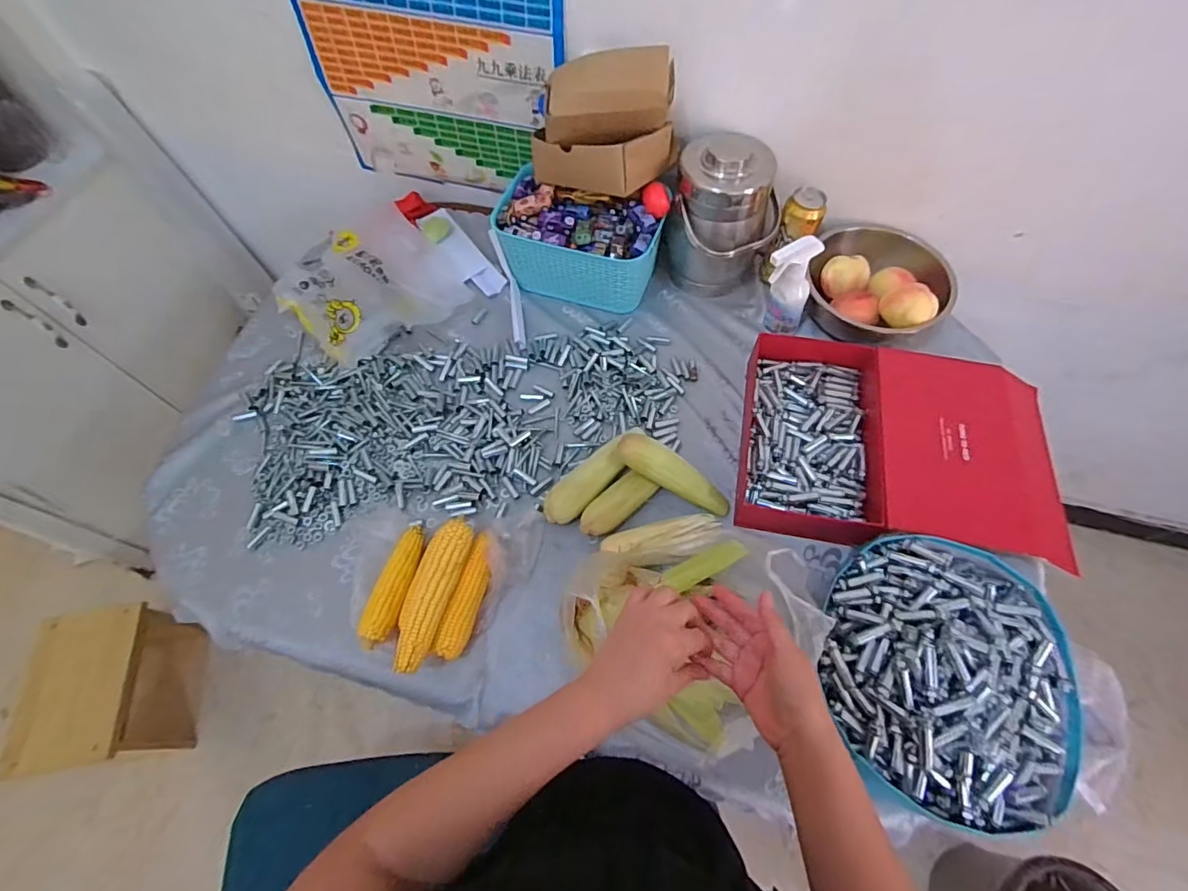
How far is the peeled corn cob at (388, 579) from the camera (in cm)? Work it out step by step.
Edges: (418, 524), (368, 647)
Real size ≈ 17.7 cm
Size in pixels = sqrt((418 - 368)^2 + (647 - 524)^2) = 133 px
Focal length ≈ 520 px
Depth = focal length * real size / size in pixels = 520 * 17.7 / 133 = 69.2 cm
